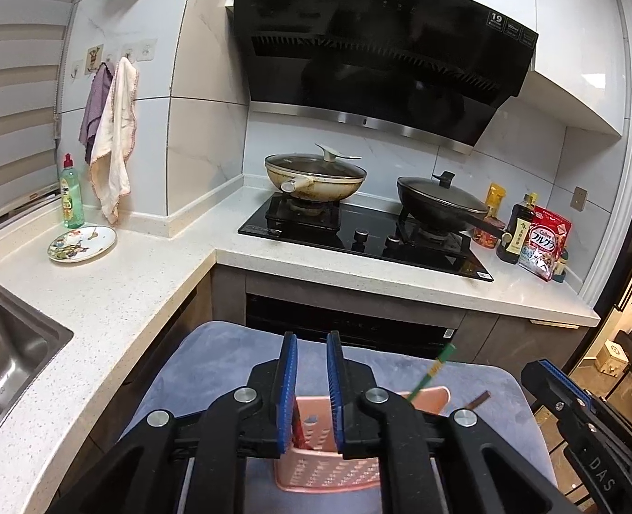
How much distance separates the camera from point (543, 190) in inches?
41.19

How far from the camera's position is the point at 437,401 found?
0.286m

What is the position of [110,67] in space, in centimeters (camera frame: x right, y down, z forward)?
(-52.1, -49.1, 47.3)

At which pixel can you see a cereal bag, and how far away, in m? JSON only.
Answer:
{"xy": [545, 242], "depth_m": 0.843}

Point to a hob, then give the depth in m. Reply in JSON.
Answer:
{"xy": [367, 237], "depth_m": 0.868}

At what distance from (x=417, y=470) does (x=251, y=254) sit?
65.3 cm

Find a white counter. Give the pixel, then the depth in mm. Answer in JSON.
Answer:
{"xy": [124, 289], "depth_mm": 468}

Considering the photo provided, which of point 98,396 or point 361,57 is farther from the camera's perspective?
point 361,57

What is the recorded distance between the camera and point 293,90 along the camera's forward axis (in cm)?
92.2

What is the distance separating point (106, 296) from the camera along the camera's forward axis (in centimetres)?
43.8

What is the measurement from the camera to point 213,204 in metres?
0.915

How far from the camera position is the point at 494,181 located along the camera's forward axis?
1.075 m

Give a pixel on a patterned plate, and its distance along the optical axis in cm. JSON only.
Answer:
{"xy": [83, 243], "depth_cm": 55.9}

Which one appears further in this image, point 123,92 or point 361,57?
point 361,57

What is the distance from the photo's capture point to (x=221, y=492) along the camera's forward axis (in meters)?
0.042

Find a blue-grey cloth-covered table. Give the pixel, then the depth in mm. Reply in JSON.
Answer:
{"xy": [227, 359], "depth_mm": 451}

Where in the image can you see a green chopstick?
(432, 370)

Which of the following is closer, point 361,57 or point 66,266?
point 66,266

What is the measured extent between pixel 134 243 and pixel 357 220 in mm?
707

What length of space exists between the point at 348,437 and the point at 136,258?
0.657 meters

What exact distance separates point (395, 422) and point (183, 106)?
762 mm

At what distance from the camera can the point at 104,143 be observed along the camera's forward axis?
52.2 cm

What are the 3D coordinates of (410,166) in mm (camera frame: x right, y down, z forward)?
(390, -373, 1100)
